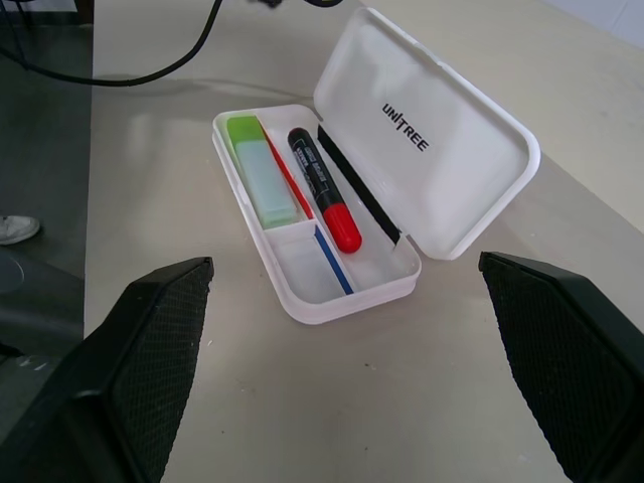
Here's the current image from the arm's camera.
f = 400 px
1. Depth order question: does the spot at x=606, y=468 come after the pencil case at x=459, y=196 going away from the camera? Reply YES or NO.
NO
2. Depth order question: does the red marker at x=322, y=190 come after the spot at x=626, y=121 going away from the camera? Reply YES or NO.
NO
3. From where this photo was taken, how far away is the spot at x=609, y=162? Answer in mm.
393 millimeters
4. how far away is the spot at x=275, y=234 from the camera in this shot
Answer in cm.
26.0 centimeters
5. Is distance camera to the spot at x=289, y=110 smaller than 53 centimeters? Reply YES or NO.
YES
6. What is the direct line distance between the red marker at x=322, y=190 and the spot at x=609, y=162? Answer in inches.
12.2 inches
